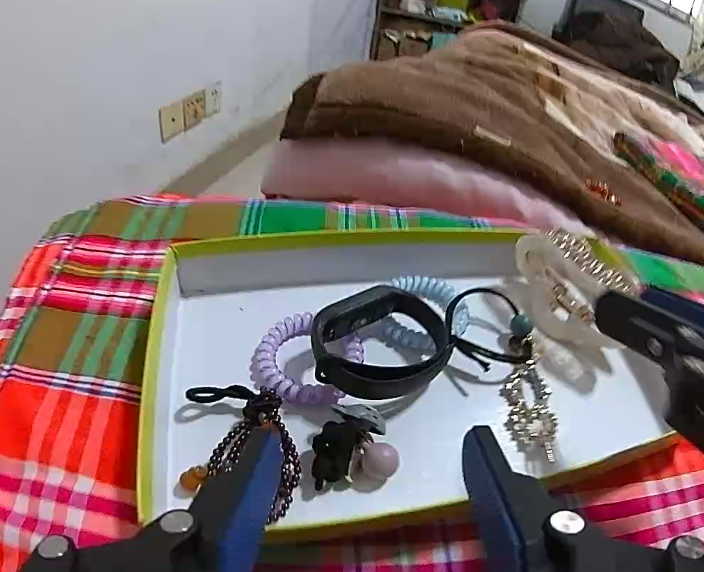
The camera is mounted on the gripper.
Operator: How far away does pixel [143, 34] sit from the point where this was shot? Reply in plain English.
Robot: From the viewpoint of this photo, pixel [143, 34] is 79.6 centimeters away.
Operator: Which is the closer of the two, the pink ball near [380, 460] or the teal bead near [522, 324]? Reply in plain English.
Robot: Of the teal bead near [522, 324] and the pink ball near [380, 460], the one nearer the lens is the pink ball.
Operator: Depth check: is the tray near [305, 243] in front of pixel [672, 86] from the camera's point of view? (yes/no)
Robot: Yes.
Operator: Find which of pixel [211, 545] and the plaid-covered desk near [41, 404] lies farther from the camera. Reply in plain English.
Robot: As for pixel [211, 545] and the plaid-covered desk near [41, 404], the farther away is the plaid-covered desk near [41, 404].
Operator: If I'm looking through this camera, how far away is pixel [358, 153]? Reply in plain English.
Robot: Looking through the camera, pixel [358, 153] is about 43.1 centimeters away.
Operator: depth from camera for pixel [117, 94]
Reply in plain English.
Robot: Relative to the camera, pixel [117, 94] sits at a depth of 80.4 centimeters.
